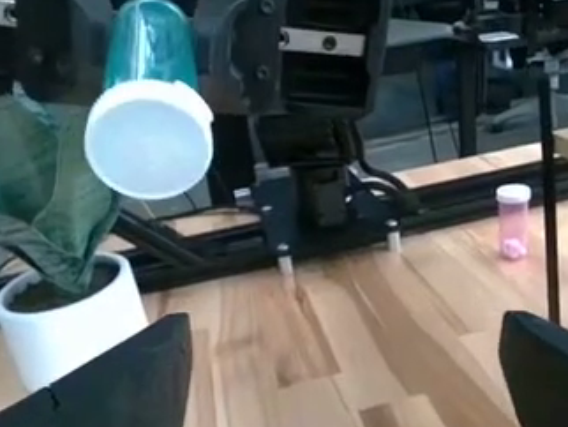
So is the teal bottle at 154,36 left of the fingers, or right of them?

left

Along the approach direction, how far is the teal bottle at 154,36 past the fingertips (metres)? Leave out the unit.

0.049

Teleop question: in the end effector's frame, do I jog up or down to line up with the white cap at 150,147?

up

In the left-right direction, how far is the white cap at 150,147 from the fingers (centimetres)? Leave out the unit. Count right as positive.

-4.2

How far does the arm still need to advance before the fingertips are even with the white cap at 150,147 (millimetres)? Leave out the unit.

24

